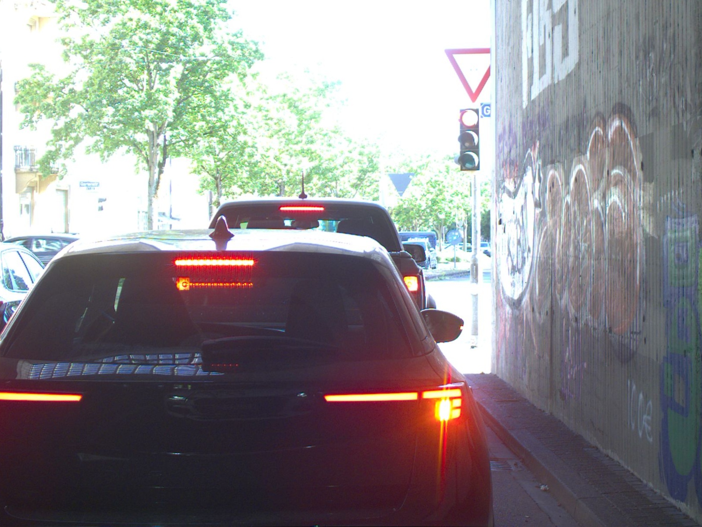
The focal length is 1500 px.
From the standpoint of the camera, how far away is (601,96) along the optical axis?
408 inches

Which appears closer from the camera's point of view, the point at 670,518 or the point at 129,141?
the point at 670,518

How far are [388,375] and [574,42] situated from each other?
7.29 meters

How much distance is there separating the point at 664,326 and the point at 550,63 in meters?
4.75

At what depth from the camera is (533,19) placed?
13599 mm

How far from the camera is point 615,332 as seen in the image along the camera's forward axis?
988 centimetres

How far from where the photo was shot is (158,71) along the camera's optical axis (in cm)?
5819

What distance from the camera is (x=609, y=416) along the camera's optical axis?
1006 cm

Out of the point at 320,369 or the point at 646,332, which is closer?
the point at 320,369

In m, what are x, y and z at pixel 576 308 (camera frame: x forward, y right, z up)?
(11.32, 1.70, -0.34)

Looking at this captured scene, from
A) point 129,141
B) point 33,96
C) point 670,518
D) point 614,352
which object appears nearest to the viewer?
point 670,518

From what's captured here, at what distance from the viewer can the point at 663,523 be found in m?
7.62

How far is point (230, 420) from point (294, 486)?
260mm

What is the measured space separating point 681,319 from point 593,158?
276cm

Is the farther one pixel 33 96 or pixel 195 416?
pixel 33 96

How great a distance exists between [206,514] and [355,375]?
0.59 meters

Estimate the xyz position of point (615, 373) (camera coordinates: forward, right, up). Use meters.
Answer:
(9.85, 1.73, -0.72)

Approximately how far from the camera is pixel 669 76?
822cm

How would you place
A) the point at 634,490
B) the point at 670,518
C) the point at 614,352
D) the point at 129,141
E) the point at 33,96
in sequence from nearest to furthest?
the point at 670,518, the point at 634,490, the point at 614,352, the point at 33,96, the point at 129,141

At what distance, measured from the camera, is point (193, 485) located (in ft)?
14.2

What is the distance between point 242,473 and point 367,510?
39 cm

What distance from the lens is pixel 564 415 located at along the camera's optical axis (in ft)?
39.1

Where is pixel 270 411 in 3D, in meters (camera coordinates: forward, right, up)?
(4.16, -0.22, -0.41)
